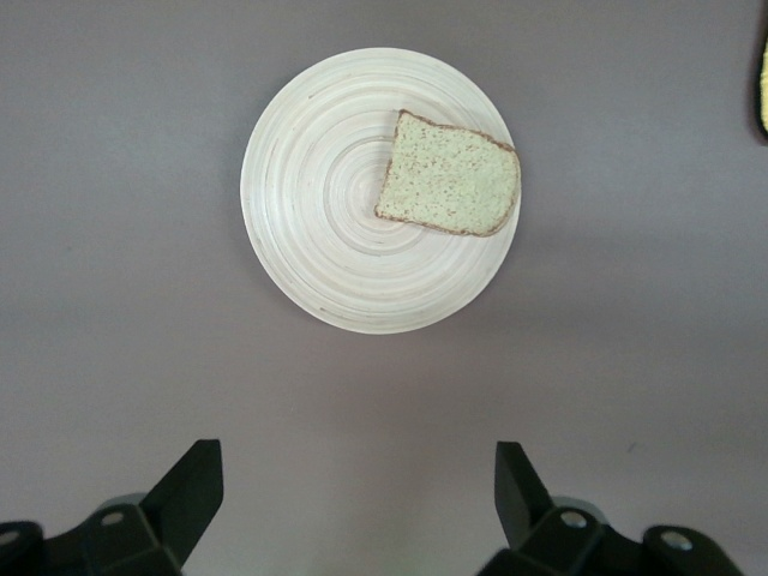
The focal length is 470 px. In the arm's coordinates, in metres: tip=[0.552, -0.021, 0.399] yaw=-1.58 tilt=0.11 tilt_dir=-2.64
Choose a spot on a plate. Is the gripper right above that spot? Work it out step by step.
Plate: pixel (369, 275)
Where the gripper would land: (361, 287)
Offset right in the picture ≈ 0.009 m
Offset up in the picture ≈ 0.013 m
Picture right, in the arm's axes = (cos(yaw), sin(yaw)) = (cos(-1.58), sin(-1.58)) = (-0.009, -1.000)
Picture up, in the arm's axes = (-sin(yaw), cos(yaw)) = (1.000, -0.009)
Move = offset right × picture right + offset up × picture up = 0.009 × (-0.009, -1.000) + 0.013 × (1.000, -0.009) = (0.013, -0.009) m
Goal = tip + move = (0.552, -0.021) + (0.013, -0.009) = (0.565, -0.030) m
Length of the move = √(0.013² + (-0.009)²) = 0.016 m
Lined up (within 0.02 m)? 0.016 < 0.02, so yes
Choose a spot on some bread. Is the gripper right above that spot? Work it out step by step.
Bread: pixel (451, 180)
Where the gripper would land: (361, 287)
Offset right in the picture ≈ 0.100 m
Offset up in the picture ≈ 0.118 m
Picture right, in the arm's axes = (cos(yaw), sin(yaw)) = (cos(-1.58), sin(-1.58)) = (-0.009, -1.000)
Picture up, in the arm's axes = (-sin(yaw), cos(yaw)) = (1.000, -0.009)
Move = offset right × picture right + offset up × picture up = 0.100 × (-0.009, -1.000) + 0.118 × (1.000, -0.009) = (0.117, -0.101) m
Goal = tip + move = (0.552, -0.021) + (0.117, -0.101) = (0.669, -0.122) m
Length of the move = √(0.117² + (-0.101)²) = 0.155 m
Lined up (within 0.02 m)? 0.155 ≥ 0.02, so no
